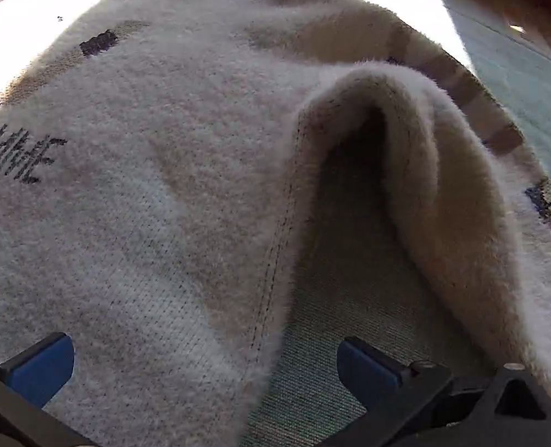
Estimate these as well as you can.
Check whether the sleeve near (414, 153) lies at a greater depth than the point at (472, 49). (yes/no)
No.
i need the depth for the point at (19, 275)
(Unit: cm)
Roughly 16.9 centimeters from the viewpoint.
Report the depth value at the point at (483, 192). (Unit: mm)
Close to 203 millimeters.
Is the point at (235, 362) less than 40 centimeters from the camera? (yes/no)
Yes.
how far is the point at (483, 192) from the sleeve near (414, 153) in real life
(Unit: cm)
approx 4.8 centimeters
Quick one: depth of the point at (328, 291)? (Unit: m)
Close to 0.201 meters.
